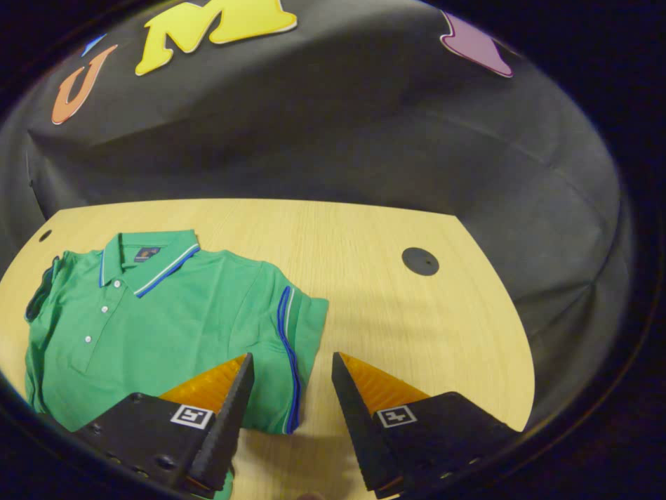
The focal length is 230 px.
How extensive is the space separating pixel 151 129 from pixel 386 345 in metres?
0.537

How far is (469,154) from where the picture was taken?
11.93 inches

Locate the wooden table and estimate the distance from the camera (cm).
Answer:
(404,328), 19.4 cm

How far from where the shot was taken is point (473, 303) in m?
0.227

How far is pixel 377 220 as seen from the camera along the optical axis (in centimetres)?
33.9

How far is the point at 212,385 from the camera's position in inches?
3.29

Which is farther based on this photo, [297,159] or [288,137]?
[297,159]

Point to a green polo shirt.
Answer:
(158, 314)

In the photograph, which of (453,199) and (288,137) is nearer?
(288,137)

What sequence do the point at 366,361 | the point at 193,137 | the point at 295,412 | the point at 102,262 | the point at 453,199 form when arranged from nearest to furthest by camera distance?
the point at 295,412, the point at 366,361, the point at 102,262, the point at 193,137, the point at 453,199

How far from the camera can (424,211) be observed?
16.04 inches

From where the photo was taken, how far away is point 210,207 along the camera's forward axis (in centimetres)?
33.2

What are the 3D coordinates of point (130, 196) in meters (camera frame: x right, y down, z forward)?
(-0.493, -0.162, 0.374)

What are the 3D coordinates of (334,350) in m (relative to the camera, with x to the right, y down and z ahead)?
(0.004, 0.094, 0.170)

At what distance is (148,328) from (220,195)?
1.075 ft

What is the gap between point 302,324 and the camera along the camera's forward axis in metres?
0.187

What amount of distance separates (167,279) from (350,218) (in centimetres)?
27.1

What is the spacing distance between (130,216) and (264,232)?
0.942 feet

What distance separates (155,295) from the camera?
18.7cm
